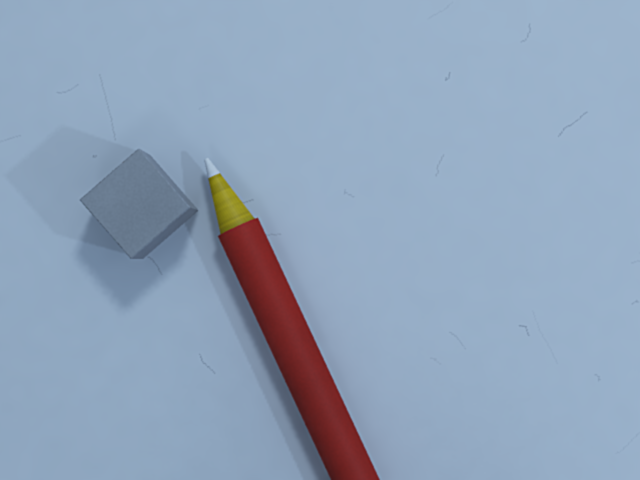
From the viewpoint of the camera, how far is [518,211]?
13.72 inches

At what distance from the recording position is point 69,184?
34.9 centimetres

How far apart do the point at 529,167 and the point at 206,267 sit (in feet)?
0.352

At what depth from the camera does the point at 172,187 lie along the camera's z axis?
325mm

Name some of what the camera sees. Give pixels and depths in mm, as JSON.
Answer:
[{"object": "block", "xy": [139, 205], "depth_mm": 325}]

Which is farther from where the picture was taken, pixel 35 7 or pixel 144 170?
pixel 35 7

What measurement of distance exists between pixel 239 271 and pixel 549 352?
102 millimetres

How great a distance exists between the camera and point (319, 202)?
34.9cm

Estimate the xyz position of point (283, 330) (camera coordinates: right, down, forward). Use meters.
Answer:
(-0.011, 0.028, 0.334)

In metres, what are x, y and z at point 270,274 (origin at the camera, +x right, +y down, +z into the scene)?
(-0.015, 0.011, 0.335)

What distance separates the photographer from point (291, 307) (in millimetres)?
336

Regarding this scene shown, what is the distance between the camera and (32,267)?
348 mm

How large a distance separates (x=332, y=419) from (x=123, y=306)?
0.075m

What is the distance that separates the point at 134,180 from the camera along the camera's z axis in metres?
0.325

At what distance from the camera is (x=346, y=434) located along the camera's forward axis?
0.335 metres
